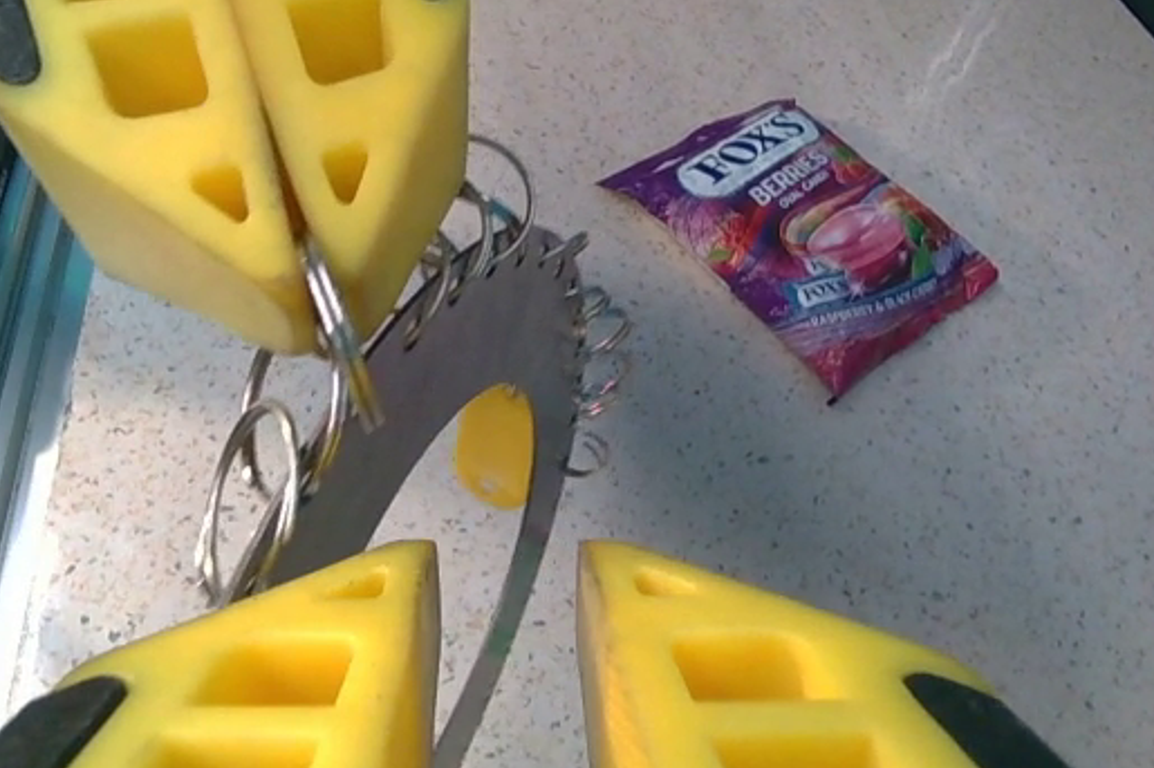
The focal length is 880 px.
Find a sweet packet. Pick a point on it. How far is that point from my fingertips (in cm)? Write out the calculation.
Where the fingertips would meet: at (509, 585), depth: about 9.3 cm
Sweet packet: at (830, 249), depth: about 42.9 cm
Ahead = object depth - fingertip depth = 42.9 - 9.3 = 33.6 cm
Right of the fingertips: about 16.2 cm
Down from the fingertips: about -4.0 cm
Straight-line distance = sqrt(ahead^2 + right^2 + down^2) = sqrt(33.6^2 + 16.2^2 + (-4.0)^2) = 37.5 cm
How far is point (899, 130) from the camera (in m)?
0.537
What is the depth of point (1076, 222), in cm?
50.5
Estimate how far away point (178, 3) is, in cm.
9.0
